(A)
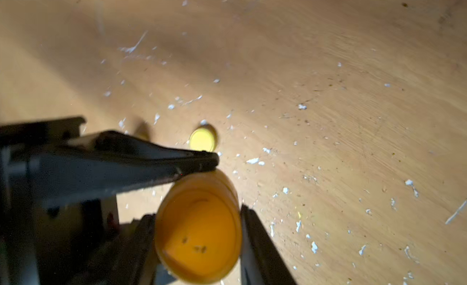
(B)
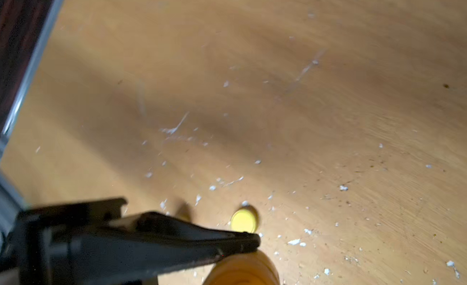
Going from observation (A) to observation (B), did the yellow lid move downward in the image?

yes

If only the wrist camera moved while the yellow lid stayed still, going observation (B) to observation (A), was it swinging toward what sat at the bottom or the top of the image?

the bottom

